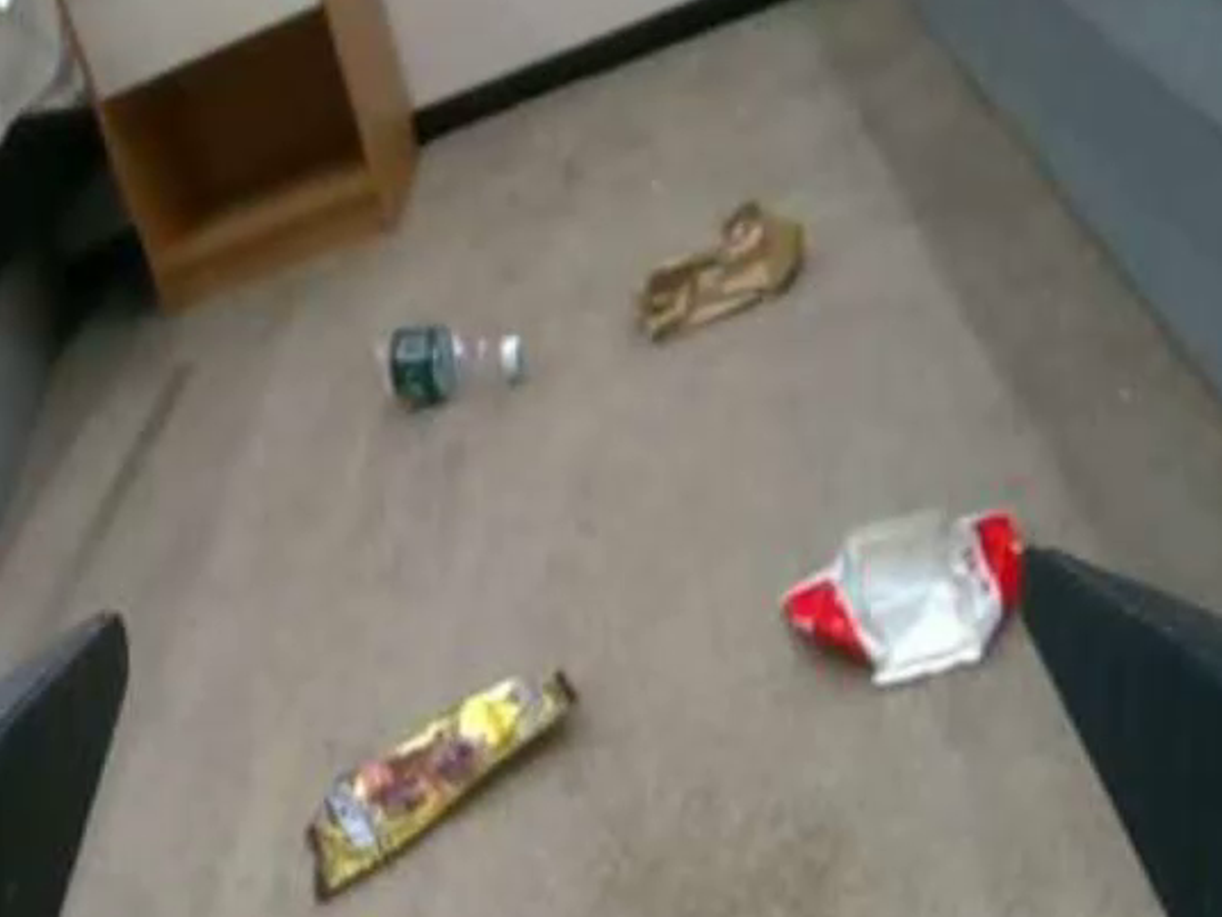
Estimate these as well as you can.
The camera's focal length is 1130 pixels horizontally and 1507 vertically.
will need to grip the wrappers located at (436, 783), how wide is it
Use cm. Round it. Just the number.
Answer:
6
